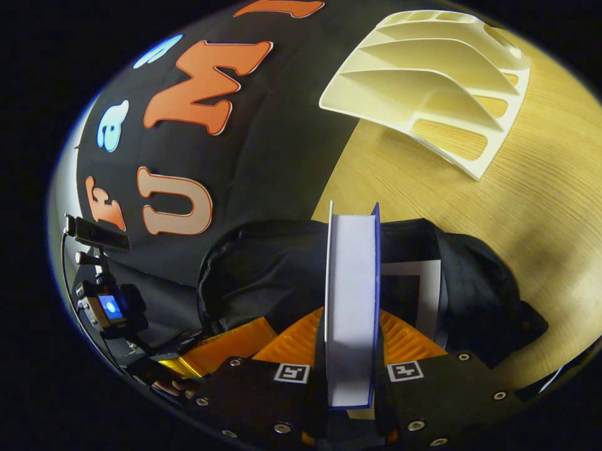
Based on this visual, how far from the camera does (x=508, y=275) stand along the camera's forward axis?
0.344 feet

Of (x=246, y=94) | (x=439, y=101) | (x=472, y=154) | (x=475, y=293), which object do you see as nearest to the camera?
(x=475, y=293)

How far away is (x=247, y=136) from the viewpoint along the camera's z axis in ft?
1.65

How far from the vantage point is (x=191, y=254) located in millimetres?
764

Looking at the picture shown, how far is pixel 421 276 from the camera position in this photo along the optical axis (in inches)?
7.30

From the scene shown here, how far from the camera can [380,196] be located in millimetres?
366

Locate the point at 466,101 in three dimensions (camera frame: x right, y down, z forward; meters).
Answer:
(0.233, -0.225, 0.167)

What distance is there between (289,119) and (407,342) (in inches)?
22.92

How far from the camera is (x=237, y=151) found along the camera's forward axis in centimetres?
52.8

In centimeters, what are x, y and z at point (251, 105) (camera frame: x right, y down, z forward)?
(-15.0, -35.6, 43.5)

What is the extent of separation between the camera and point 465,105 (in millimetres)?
172

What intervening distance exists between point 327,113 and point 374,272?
0.55 metres

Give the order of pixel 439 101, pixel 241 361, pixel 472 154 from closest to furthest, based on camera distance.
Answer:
pixel 241 361, pixel 472 154, pixel 439 101

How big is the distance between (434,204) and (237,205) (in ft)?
1.93

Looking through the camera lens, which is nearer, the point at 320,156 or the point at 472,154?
the point at 472,154

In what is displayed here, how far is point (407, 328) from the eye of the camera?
3.71 inches

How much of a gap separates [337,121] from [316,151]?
12.3 cm

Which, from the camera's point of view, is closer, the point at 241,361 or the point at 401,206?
the point at 241,361

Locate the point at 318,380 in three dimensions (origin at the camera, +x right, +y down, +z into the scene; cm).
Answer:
(0.2, 7.2, 5.9)

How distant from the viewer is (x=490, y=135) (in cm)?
14.0

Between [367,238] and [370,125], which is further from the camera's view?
[370,125]

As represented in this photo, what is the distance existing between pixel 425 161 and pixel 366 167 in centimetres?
19.0

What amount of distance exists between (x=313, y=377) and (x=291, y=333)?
47mm
